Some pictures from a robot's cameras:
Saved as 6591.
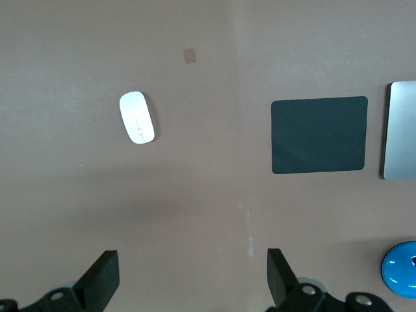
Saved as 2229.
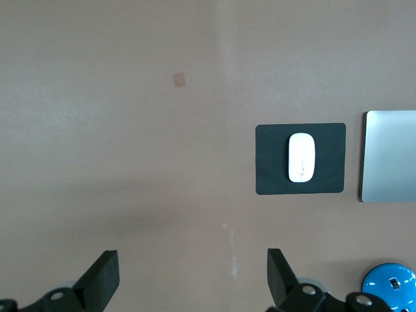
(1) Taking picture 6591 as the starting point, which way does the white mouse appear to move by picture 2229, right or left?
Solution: right
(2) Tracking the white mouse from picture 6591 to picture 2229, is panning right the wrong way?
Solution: no
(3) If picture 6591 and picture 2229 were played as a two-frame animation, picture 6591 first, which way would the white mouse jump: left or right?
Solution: right
